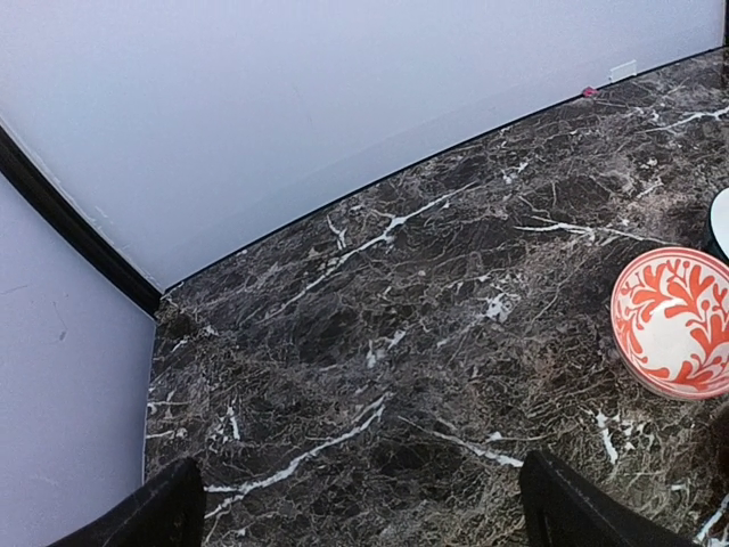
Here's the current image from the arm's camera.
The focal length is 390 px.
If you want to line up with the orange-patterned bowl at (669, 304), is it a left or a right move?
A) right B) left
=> A) right
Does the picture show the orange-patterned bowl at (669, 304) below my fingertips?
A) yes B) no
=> B) no
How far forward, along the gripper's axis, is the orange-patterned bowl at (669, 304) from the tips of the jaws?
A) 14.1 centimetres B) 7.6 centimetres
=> A) 14.1 centimetres
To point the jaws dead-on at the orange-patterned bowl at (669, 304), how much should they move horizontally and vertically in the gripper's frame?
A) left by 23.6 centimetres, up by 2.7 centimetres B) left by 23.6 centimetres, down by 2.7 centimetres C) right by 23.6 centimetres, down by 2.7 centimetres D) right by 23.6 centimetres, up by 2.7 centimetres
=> C) right by 23.6 centimetres, down by 2.7 centimetres
